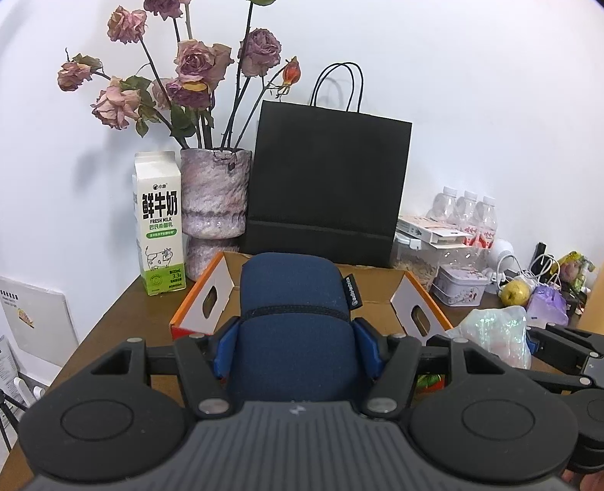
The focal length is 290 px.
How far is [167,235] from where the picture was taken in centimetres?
42.2

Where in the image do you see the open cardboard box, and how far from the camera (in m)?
(371,288), 0.494 m

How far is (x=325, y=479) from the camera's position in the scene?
37mm

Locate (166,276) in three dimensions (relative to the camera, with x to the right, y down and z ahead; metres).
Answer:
(-0.226, 0.052, 0.440)

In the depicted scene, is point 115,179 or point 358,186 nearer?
point 358,186

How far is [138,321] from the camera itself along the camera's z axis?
1.189 ft

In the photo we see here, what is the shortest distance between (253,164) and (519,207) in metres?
0.68

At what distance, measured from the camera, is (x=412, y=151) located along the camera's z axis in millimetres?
552

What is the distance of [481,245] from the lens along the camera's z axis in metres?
0.57

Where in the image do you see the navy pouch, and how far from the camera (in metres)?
[292,303], 0.139 metres

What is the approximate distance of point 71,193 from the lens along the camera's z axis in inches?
20.46

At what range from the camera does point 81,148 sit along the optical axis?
0.49 m

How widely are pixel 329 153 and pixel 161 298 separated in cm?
36.4

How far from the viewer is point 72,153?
0.49 m

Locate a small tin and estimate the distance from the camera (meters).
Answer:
(459, 290), 0.506 meters

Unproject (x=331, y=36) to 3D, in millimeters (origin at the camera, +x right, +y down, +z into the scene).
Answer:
(61, -420, 463)

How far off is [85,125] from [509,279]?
3.617ft

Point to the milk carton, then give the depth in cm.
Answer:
[159,223], 40.7 cm

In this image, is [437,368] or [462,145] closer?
[437,368]

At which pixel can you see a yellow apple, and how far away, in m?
(515, 292), 0.487 m

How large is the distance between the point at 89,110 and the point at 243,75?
1.372ft

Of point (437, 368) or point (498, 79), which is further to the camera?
point (498, 79)
